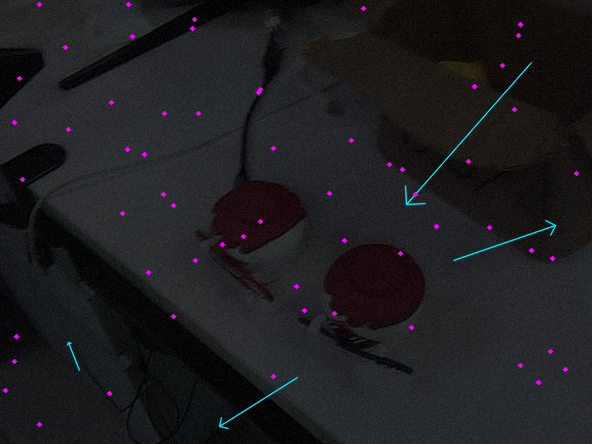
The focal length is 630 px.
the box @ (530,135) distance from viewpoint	0.382 m
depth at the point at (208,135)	0.614 m
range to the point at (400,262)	0.403 m
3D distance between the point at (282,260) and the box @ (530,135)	0.191 m
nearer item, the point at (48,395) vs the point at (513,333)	The point at (513,333)
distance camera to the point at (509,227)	0.491 m
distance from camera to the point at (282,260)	0.462 m
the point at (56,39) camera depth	0.745 m
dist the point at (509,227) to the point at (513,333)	0.090 m
